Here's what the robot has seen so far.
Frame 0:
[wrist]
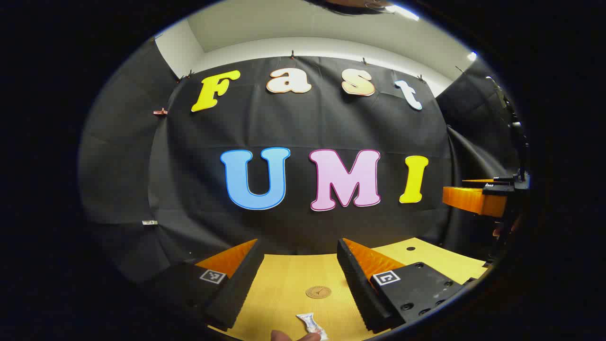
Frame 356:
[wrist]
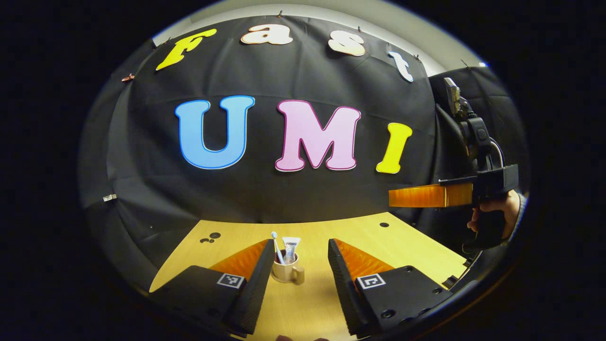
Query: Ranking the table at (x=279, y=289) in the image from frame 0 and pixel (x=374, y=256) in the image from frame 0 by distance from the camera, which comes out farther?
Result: That's the table at (x=279, y=289) in the image from frame 0.
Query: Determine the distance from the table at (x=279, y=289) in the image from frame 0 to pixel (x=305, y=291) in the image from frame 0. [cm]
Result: The distance is about 10.1 centimeters.
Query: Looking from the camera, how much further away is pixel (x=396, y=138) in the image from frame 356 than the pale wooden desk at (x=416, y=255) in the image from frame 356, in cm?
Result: My estimate is 23.3 centimeters.
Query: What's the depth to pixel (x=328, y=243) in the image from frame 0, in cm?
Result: Looks like 72.5 centimeters.
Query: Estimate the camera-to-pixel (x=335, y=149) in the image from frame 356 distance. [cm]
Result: 60.9 centimeters.
